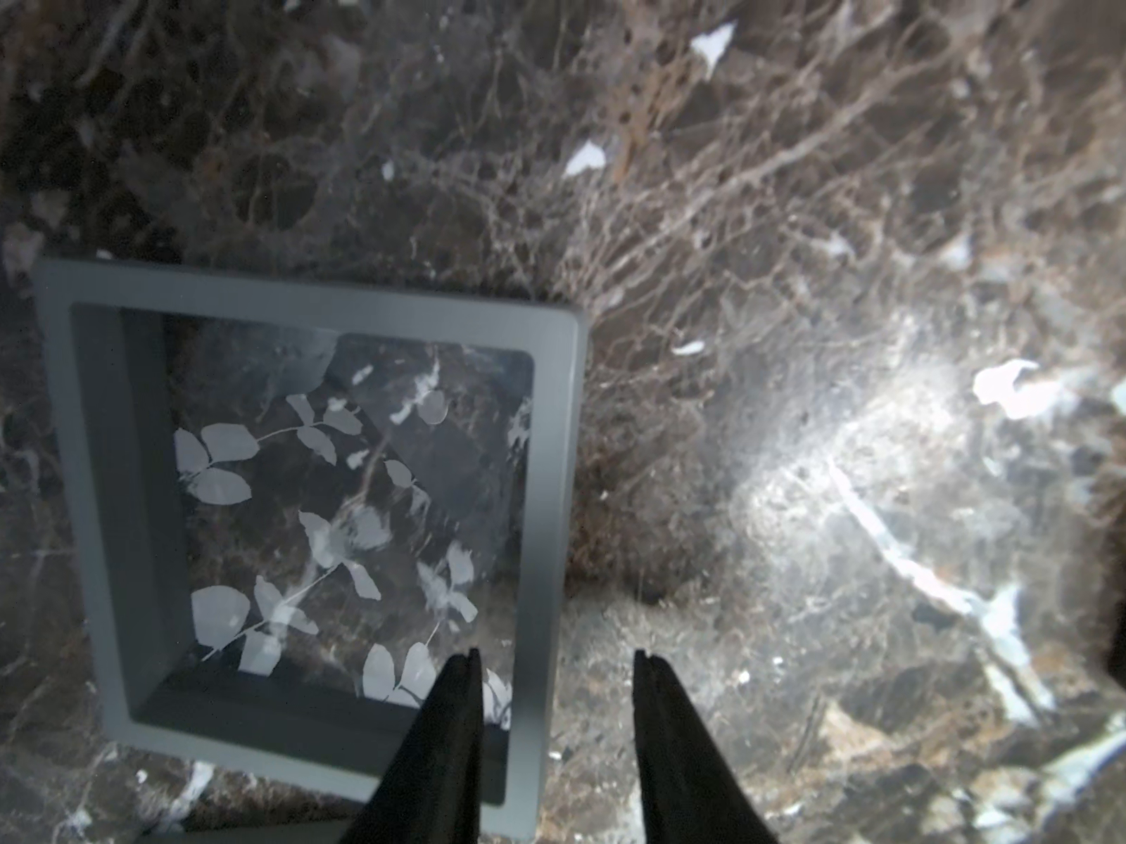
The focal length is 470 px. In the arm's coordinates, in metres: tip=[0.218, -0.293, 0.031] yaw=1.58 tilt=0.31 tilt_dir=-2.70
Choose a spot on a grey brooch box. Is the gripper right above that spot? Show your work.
Grey brooch box: pixel (300, 733)
Where the gripper would land: (578, 619)
Gap right in the picture ≈ -0.068 m
Gap up in the picture ≈ -0.028 m
Picture right, in the arm's axes = (cos(yaw), sin(yaw)) = (cos(1.58), sin(1.58)) = (-0.009, 1.000)
Picture up, in the arm's axes = (-sin(yaw), cos(yaw)) = (-1.000, -0.009)
Move = gap right × picture right + gap up × picture up = -0.068 × (-0.009, 1.000) + (-0.028) × (-1.000, -0.009) = (0.029, -0.068) m
Goal = tip + move = (0.218, -0.293) + (0.029, -0.068) = (0.247, -0.361) m
Distance to move = √(0.029² + (-0.068)²) = 0.074 m
Lined up (within 0.02 m)? 0.074 ≥ 0.02, so no
